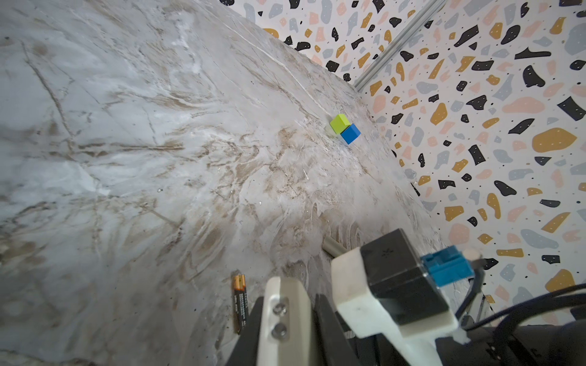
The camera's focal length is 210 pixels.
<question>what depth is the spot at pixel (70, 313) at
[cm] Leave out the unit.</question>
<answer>12</answer>
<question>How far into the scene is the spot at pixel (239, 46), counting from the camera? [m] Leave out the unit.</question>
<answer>0.39</answer>
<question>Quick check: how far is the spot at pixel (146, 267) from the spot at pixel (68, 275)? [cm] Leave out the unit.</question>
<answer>4</answer>
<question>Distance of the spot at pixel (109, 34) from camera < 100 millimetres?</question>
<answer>nope</answer>
